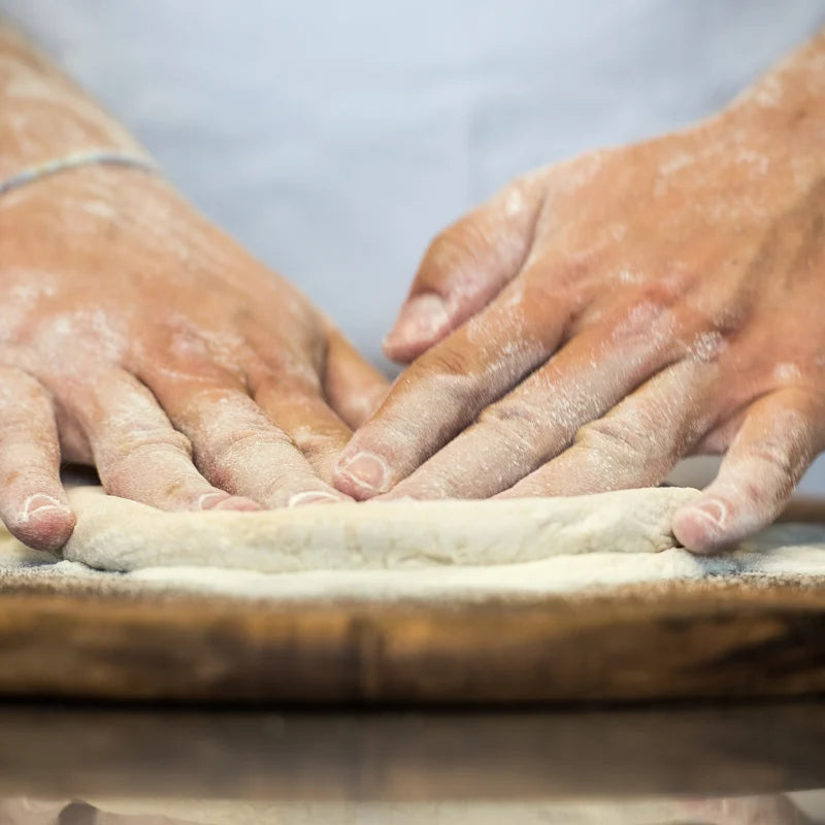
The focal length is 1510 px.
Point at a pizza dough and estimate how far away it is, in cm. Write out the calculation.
Location: (368, 533)
Edges: (64, 549), (693, 497)
Apparent size = √((693 − 64)² + (549 − 497)²) = 631 px
Physical size ≈ 14.5 cm
Distance from the camera = focal length × physical size ÷ apparent size = 1510 × 14.5 ÷ 631 = 34.7 cm
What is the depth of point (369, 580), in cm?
33.3
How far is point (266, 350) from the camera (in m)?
0.454
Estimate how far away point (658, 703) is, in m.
0.323
